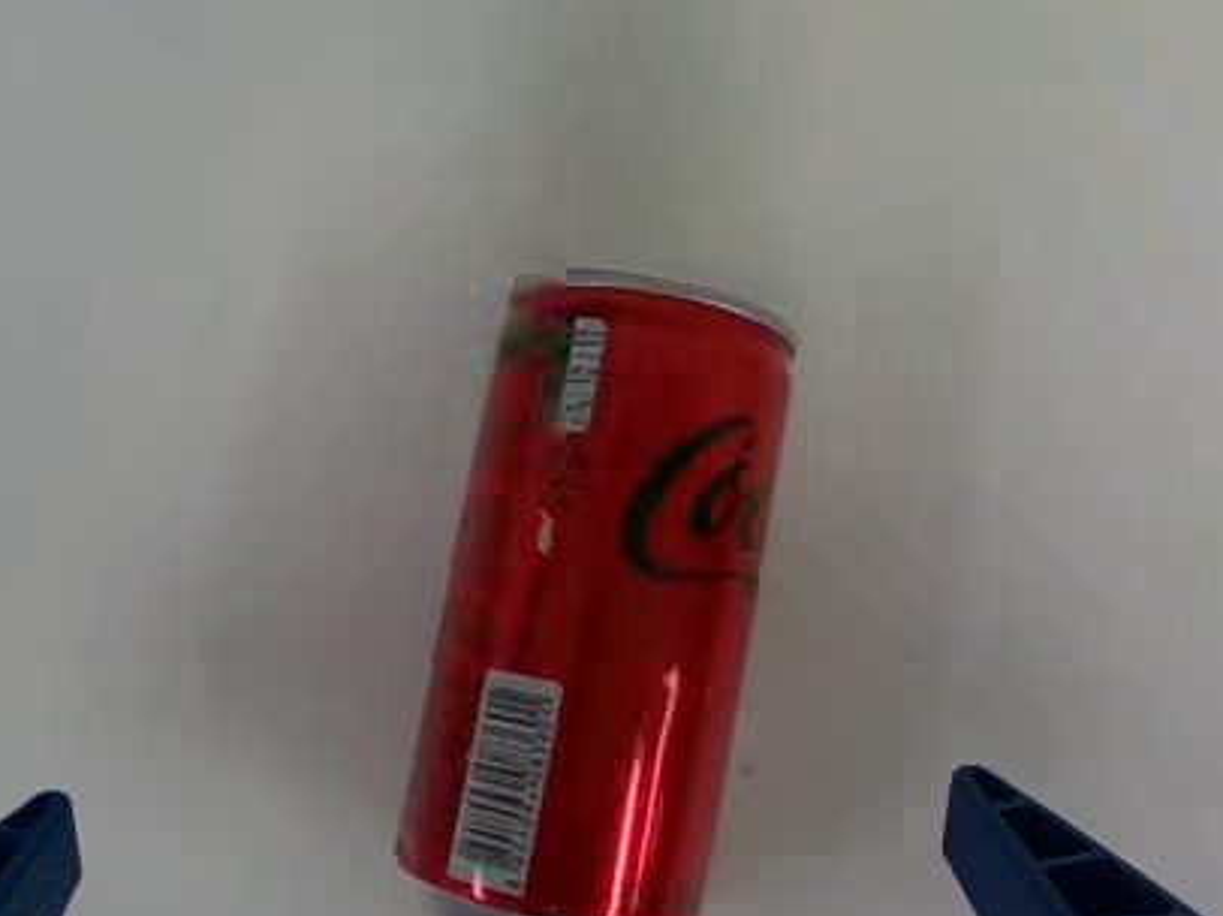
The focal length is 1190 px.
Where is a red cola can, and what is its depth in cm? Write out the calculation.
Pixel: (594, 607)
Edge pixels: (446, 586), (751, 644)
Size in the image = √((751 - 446)² + (644 - 586)²) = 310 px
True size ≈ 5.1 cm
Depth = focal length · true size / size in the image = 1190 · 5.1 / 310 = 19.6 cm
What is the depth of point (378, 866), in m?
0.23
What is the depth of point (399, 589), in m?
0.23
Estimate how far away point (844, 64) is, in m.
0.24
